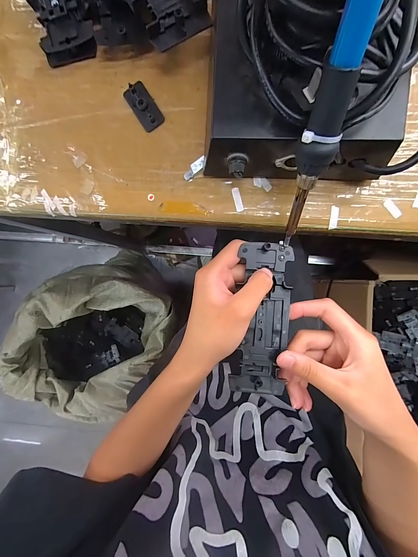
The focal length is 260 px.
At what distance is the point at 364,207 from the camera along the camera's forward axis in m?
0.21

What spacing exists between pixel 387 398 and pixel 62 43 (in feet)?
1.26

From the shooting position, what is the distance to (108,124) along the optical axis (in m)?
0.23

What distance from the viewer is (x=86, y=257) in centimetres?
107.7

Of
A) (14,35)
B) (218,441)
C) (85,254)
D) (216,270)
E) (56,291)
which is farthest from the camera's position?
(85,254)

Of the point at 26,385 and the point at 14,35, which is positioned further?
the point at 26,385

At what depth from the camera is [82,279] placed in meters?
0.59

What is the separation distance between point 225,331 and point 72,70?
0.880ft

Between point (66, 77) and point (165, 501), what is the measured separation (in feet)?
1.27

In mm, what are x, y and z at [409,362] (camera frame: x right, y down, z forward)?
(493, 206, 632)

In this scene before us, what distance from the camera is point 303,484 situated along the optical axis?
0.911 ft

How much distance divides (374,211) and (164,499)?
304 mm

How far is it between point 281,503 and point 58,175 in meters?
0.38

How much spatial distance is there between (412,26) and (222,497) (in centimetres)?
37.6

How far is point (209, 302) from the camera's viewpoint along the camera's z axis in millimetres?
206

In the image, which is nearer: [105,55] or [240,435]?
[105,55]

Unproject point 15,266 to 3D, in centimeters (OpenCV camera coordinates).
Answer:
(-82.1, -5.2, 109.1)

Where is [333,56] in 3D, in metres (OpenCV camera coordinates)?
(0.058, -0.103, 0.120)

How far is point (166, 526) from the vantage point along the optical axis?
214 millimetres

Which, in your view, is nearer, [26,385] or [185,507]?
[185,507]

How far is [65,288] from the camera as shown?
557 mm

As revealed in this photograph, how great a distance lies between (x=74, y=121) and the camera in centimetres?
23.3

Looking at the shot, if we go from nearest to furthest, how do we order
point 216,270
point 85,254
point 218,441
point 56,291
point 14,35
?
point 216,270 < point 14,35 < point 218,441 < point 56,291 < point 85,254
